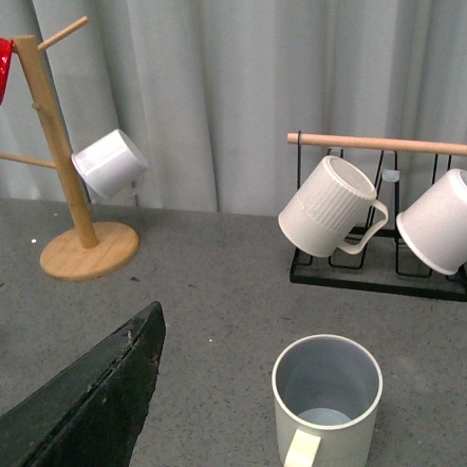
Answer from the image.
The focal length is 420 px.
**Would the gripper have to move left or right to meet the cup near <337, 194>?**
Confirmed: right.

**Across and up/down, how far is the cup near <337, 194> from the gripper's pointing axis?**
Move 0.037 m right and 0.137 m down.

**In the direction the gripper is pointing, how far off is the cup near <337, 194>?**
0.333 m along the approach axis.

